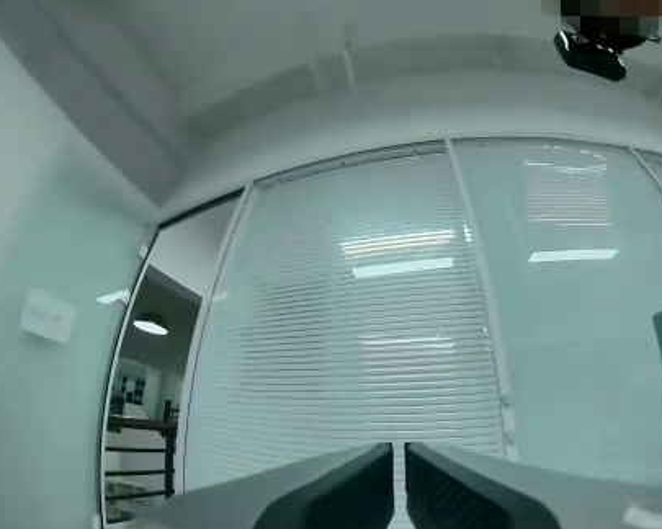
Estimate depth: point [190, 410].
About 80.2 centimetres.
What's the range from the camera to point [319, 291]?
Point [319, 291] sits about 86.6 centimetres away.
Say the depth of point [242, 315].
94.4 centimetres.
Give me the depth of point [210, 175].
About 174.4 centimetres.
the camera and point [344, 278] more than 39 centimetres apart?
yes
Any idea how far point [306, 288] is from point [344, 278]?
Best guess: 14.3 centimetres.
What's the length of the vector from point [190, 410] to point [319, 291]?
My estimate is 67.2 centimetres.
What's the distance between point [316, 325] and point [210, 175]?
About 150.2 centimetres apart.
